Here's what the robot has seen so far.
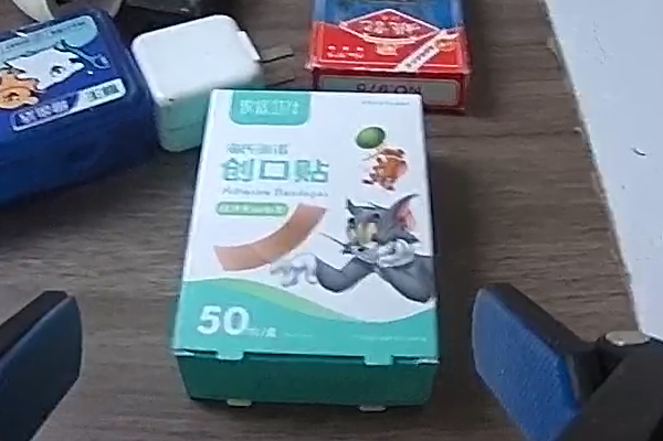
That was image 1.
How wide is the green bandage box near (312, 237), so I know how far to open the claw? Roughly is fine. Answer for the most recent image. My estimate is 3 in.
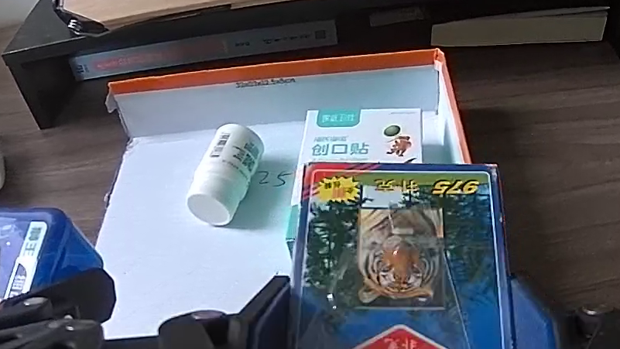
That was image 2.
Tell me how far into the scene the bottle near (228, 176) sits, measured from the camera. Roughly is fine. It's about 12 in away.
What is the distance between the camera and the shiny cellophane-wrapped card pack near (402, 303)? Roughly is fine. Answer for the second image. Depth: 5 in.
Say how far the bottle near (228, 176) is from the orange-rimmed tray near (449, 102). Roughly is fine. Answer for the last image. 5 in or so.
